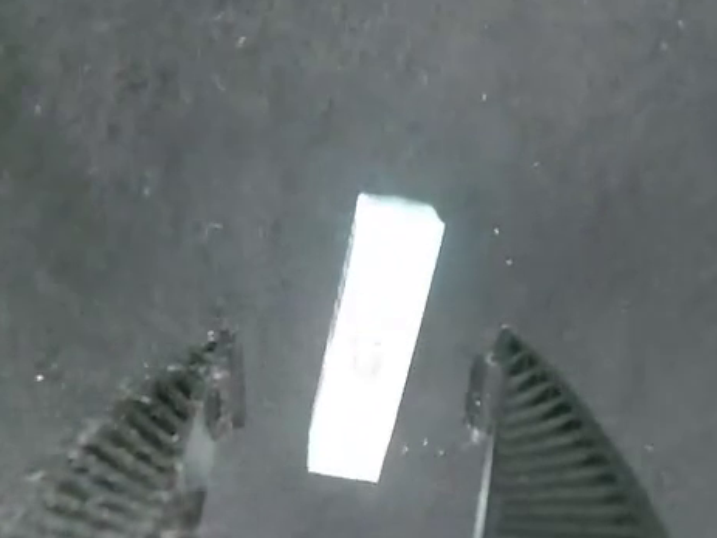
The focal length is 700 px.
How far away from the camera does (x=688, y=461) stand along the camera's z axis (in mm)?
181

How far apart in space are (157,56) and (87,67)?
0.014m

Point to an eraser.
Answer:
(377, 338)

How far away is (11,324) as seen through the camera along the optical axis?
153 mm

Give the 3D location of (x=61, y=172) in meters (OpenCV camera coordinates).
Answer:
(-0.062, -0.020, 0.142)

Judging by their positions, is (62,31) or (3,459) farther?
(3,459)

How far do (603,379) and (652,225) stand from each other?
3.8cm

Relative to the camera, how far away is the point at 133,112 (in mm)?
139

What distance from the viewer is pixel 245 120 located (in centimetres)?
14.2

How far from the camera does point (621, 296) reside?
0.163 meters

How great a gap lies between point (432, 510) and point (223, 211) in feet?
0.306

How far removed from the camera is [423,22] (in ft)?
0.455

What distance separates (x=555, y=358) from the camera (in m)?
0.168

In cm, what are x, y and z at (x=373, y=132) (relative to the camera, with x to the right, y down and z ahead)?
(0.3, -2.8, 14.5)

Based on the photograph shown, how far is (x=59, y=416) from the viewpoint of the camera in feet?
0.534
